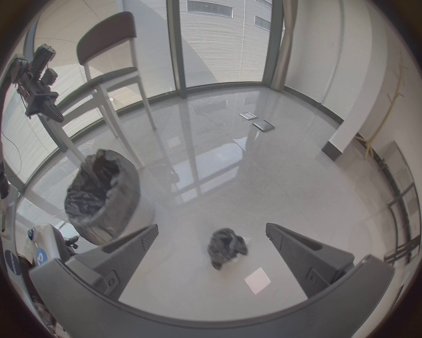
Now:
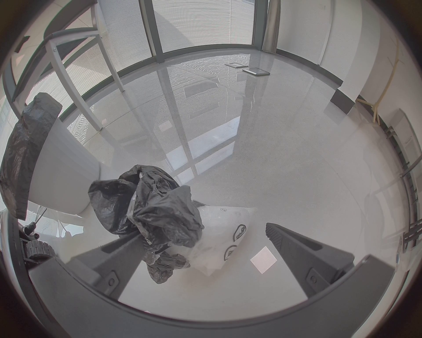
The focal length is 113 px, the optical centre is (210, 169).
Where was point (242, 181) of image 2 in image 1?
[247, 222]
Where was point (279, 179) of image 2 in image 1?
[266, 221]
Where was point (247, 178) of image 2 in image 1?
[249, 220]
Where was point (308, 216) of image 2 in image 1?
hidden
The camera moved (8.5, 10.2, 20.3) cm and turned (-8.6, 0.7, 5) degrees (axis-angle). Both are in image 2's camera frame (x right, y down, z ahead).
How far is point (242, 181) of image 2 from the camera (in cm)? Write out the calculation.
Match in image 1: (247, 222)
Lens distortion: too large to triangulate
Depth by eye ≈ 20.9 cm
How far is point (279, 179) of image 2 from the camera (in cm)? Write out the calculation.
Match in image 1: (266, 221)
Lens distortion: too large to triangulate
Depth by eye ≈ 20.6 cm
